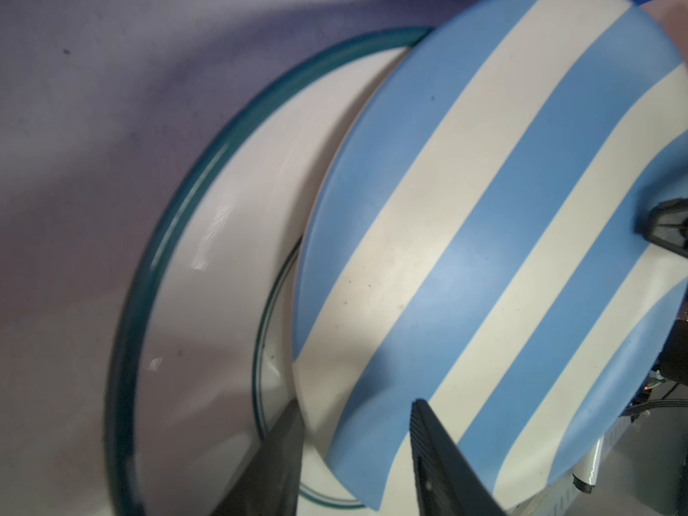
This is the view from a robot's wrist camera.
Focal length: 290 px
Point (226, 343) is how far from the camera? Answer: 7.9 cm
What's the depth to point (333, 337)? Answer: 9.2 cm
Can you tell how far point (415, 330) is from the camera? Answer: 10.3 cm
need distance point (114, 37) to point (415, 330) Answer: 11.7 cm
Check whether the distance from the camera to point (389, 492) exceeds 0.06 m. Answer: yes
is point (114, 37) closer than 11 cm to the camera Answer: yes
